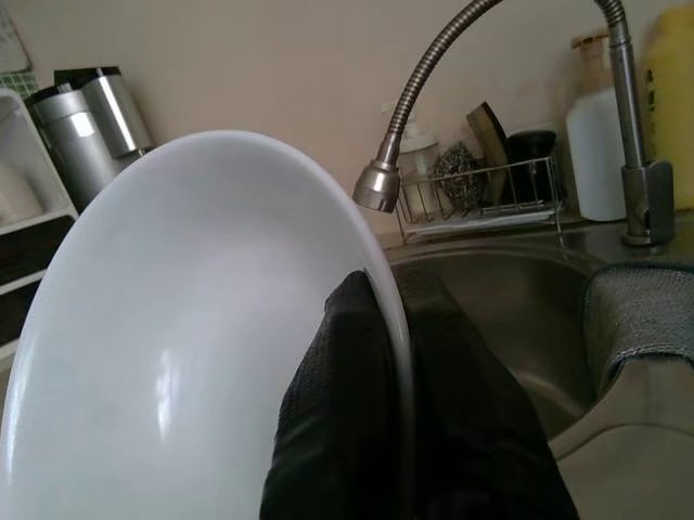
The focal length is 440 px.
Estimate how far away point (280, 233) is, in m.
0.124
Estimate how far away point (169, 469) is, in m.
0.137
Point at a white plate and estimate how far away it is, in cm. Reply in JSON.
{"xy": [177, 313], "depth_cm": 14.6}
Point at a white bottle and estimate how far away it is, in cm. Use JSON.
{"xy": [591, 119], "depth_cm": 43.7}
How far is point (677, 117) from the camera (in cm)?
41.2
